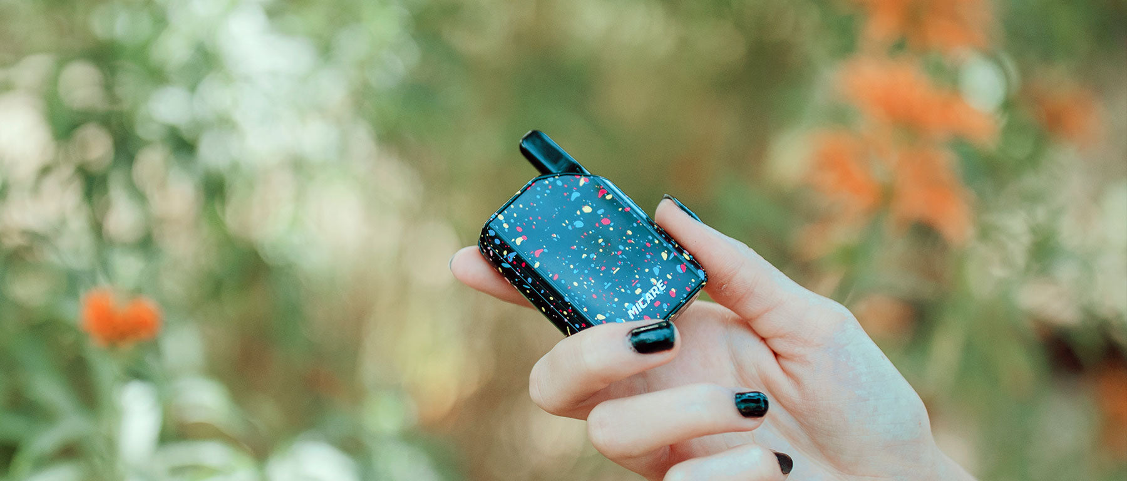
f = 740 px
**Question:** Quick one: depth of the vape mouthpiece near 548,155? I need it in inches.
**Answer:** Approximately 8.4in.

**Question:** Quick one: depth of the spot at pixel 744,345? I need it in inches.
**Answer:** Approximately 8.5in.

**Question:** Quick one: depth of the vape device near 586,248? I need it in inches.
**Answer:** Approximately 7.9in.

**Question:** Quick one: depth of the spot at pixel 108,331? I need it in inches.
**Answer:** Approximately 11.1in.

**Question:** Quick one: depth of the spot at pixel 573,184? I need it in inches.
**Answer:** Approximately 8.2in.

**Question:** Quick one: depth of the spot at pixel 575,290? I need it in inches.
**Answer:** Approximately 7.7in.

